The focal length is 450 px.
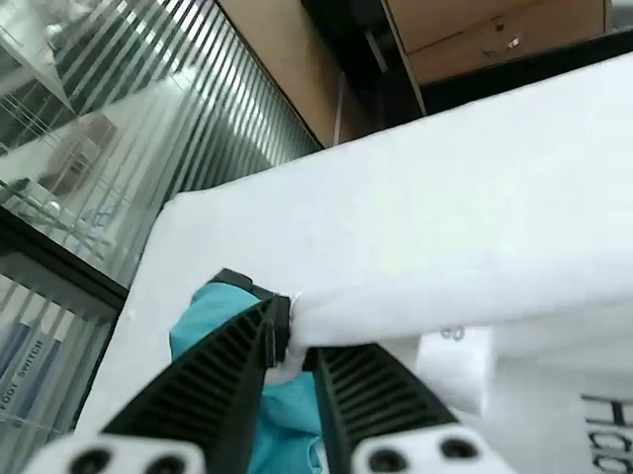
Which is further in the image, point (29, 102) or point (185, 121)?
point (185, 121)

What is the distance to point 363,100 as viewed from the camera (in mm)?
1889

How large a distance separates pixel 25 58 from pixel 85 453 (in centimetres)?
81.8

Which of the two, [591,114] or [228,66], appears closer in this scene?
[591,114]

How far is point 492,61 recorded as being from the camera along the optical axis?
1.362 metres

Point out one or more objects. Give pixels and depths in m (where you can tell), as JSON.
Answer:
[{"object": "teal shirt", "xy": [206, 313], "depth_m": 0.468}, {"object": "white shirt", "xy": [445, 286]}]

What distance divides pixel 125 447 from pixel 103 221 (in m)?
0.723

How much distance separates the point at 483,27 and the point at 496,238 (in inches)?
43.02

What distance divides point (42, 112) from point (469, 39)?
1.144 metres

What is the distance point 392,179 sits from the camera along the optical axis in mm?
542

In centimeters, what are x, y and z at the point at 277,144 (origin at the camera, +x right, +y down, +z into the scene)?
(-10.8, -25.8, 125.6)

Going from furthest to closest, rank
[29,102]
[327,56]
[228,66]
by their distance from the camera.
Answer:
[327,56] → [228,66] → [29,102]

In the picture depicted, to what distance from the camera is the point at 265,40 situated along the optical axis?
1363 millimetres

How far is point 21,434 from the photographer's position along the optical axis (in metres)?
0.553

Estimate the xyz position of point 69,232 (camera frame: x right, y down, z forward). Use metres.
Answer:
(-0.367, -0.005, 0.670)

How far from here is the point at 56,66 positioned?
746mm

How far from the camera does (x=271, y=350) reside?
0.381ft

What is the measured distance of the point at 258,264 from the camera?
0.563m
